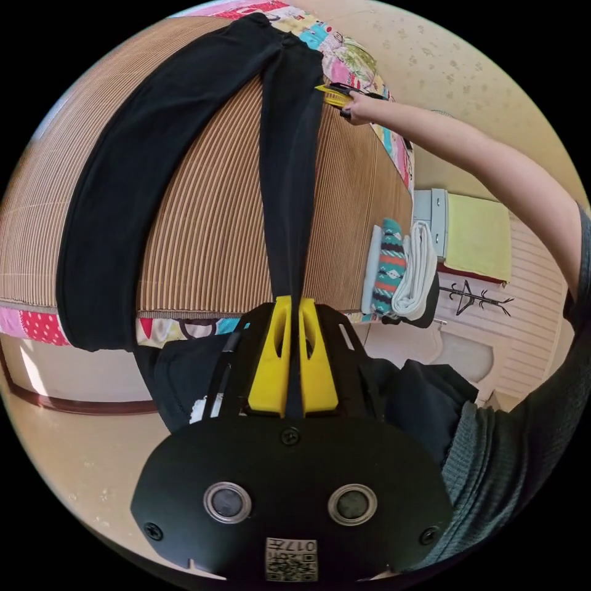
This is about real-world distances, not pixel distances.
1. How long would a straight line from the spot at pixel (380, 350) to the spot at pixel (423, 245) be?
229.0 centimeters.
2. At what distance from the camera does the spot at pixel (380, 350) appear?
243.1 centimeters.
3. How far away does the spot at pixel (174, 271) sit from the point where this was shot?
21.8 centimeters.
